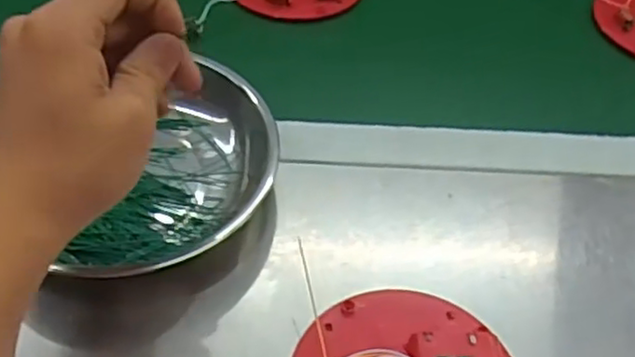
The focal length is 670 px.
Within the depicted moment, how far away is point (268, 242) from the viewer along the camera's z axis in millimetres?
453

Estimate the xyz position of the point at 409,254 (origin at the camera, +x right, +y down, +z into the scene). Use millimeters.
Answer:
(57, 47, 416)

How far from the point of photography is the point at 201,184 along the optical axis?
438mm

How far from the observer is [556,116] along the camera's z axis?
0.591 meters

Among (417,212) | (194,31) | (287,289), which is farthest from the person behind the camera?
(194,31)

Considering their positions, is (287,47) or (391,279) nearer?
(391,279)

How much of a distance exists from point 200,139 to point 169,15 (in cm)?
15.3

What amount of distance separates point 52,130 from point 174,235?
0.483ft

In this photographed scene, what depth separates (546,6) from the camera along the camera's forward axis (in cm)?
61.8

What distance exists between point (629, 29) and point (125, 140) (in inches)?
18.83

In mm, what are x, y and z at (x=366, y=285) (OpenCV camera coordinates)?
(29, 64, 396)

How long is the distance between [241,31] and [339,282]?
256 mm

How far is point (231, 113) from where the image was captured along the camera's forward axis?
43.9 cm

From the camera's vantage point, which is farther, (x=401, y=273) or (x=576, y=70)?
(x=576, y=70)

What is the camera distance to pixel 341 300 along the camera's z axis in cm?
37.6

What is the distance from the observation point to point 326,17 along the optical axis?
0.584 metres

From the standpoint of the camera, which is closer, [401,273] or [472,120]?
[401,273]

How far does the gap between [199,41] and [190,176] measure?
5.93 inches

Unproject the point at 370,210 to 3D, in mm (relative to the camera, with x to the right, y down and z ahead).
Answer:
(34, 21, 437)

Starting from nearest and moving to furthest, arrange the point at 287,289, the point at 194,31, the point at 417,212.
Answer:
the point at 287,289 → the point at 417,212 → the point at 194,31

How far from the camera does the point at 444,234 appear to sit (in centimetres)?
42.9

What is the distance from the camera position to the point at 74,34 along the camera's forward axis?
0.914 ft

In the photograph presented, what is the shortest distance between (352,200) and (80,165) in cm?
20.7
